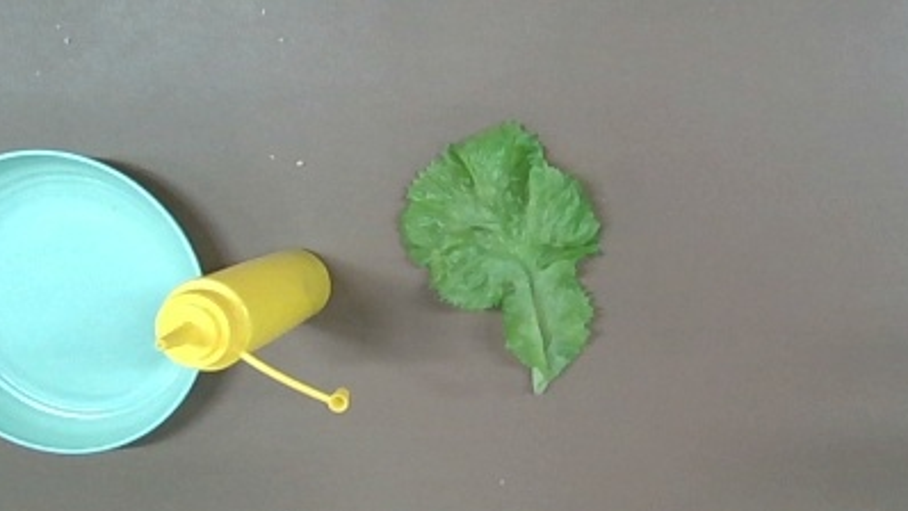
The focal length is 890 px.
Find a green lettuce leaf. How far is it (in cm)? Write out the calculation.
Location: (500, 226)
Opposite edges: (433, 163), (591, 321)
Apparent size = sqrt((591 - 433)^2 + (321 - 163)^2) = 223 px
Actual size ≈ 14.2 cm
Distance = focal length * actual size / apparent size = 890 * 14.2 / 223 = 56.7 cm
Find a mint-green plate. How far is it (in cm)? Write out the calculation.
Location: (39, 268)
Opposite edges: (43, 447), (56, 151)
Apparent size = sqrt((56 - 43)^2 + (447 - 151)^2) = 296 px
Actual size ≈ 19.6 cm
Distance = focal length * actual size / apparent size = 890 * 19.6 / 296 = 58.9 cm
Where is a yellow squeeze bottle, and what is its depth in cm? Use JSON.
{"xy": [217, 318], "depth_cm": 43.0}
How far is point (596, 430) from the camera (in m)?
0.591
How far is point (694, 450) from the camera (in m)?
0.592
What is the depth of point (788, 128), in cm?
55.3
